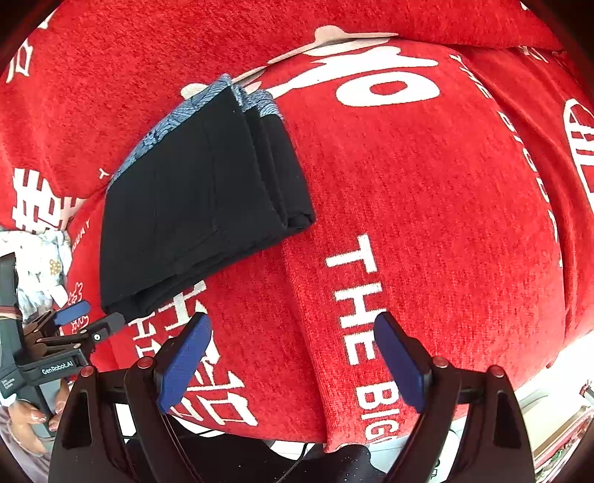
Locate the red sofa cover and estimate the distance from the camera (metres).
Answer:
(426, 185), 0.168 metres

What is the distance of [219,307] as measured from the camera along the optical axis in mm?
225

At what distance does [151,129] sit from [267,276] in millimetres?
303

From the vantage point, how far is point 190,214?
0.569 ft

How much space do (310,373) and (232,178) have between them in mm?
181

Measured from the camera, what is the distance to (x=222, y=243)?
158mm

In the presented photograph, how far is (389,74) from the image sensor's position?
0.190 metres

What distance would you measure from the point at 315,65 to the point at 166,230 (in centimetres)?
26.8

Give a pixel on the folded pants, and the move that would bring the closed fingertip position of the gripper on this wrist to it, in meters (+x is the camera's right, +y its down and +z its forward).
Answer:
[193,207], offset (-0.082, -0.074, 0.044)

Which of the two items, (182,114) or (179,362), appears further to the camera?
(182,114)

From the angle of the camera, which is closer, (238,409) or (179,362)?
(179,362)

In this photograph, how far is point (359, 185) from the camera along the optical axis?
0.617 ft

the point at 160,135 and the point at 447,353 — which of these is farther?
the point at 160,135

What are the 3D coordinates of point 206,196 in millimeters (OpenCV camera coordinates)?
(-67, -45, 169)

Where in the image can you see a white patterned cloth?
(40, 260)

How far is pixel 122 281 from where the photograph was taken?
20.6cm

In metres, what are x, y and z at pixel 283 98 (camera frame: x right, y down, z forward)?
(-0.010, -0.187, 0.232)

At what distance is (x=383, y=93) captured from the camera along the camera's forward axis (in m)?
0.190

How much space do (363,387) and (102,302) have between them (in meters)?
0.325

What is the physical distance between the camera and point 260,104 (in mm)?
193
